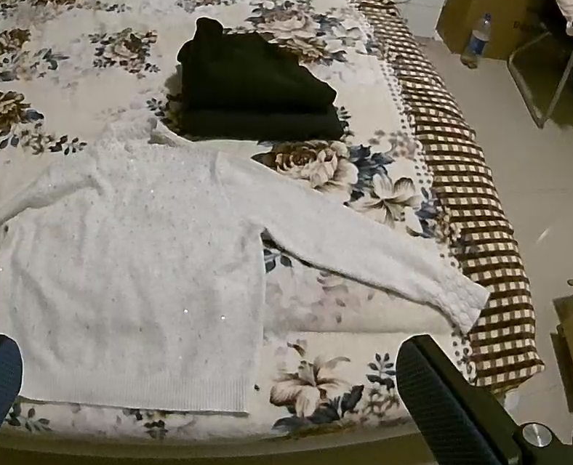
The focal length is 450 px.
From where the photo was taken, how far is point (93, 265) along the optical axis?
2.255 ft

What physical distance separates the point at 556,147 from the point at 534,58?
0.582 metres

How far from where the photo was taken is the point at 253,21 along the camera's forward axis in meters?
1.153

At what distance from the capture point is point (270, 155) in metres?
0.869

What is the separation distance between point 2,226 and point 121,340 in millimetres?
326

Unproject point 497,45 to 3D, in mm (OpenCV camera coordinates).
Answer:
(1135, -933, 2001)

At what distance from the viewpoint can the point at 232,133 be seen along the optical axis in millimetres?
871

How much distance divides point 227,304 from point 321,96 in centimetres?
44.8

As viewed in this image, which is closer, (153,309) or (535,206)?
(153,309)

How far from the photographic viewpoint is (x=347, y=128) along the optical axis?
93.8cm

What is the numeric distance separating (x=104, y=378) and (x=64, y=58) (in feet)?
2.664

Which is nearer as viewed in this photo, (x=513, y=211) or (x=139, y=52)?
(x=139, y=52)

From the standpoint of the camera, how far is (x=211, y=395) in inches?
25.14

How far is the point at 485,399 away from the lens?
9.8cm

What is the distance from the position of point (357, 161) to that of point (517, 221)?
3.355 feet

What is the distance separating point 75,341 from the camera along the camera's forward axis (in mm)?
639

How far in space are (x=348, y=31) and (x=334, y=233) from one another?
27.45 inches

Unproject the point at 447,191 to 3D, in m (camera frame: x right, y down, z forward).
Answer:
(0.335, -0.080, 0.884)

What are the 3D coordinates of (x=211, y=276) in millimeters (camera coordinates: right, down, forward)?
(-120, 71, 710)

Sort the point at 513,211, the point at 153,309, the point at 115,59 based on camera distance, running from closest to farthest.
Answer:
the point at 153,309 → the point at 115,59 → the point at 513,211

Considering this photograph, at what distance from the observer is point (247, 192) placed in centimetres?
80.9

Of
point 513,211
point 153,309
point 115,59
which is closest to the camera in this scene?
point 153,309

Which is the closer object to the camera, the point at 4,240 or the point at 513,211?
the point at 4,240
